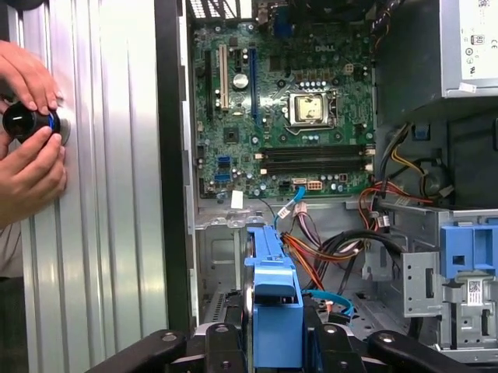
Need depth of the dark knob at (23, 122) from the camera. Tell me briefly. -> Maybe 16.1 inches.
So how far away from us is the motherboard in this picture? Tell me briefly. -> Somewhere near 16.8 inches.
the motherboard how wide
Tell me briefly. -> 9.8 inches
I'm wondering how far the dark knob at (23, 122) is from the motherboard at (284, 113). Tell me briefly. -> Close to 13.9 inches.
